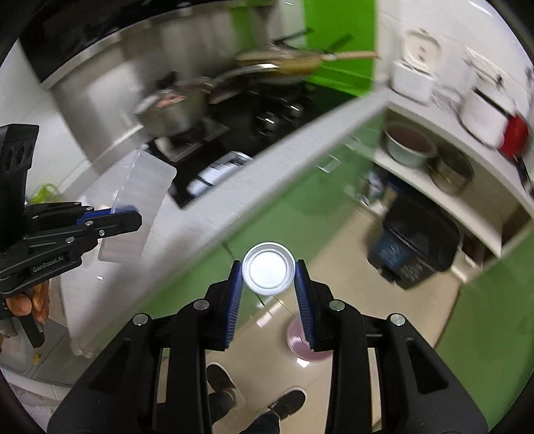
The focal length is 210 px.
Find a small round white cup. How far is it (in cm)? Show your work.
Pixel: (268, 273)
Endpoints: (268, 242), (268, 296)
Apparent size = 296 - 242 = 54 px
Actual size ≈ 3.2 cm
Depth = focal length × actual size / apparent size = 210 × 3.2 / 54 = 12.4 cm
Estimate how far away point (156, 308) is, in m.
0.34
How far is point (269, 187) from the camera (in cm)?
39.6
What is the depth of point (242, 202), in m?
0.38
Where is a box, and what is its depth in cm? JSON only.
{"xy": [140, 207], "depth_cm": 15.3}
